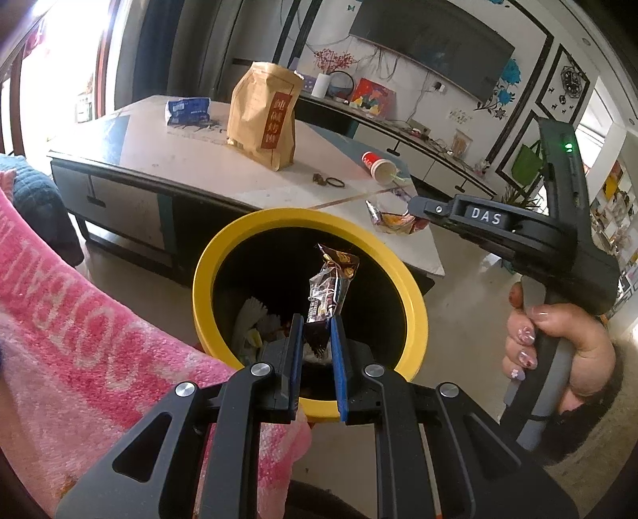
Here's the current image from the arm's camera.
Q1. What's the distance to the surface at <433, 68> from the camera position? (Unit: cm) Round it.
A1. 131 centimetres

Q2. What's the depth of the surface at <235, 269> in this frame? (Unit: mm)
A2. 302 millimetres

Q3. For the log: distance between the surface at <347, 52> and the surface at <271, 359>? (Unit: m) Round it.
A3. 2.14 metres

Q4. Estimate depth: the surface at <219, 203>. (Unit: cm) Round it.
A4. 45 centimetres

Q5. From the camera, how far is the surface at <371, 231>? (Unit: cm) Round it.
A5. 52 centimetres

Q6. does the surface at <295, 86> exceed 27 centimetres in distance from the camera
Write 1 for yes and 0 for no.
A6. 1

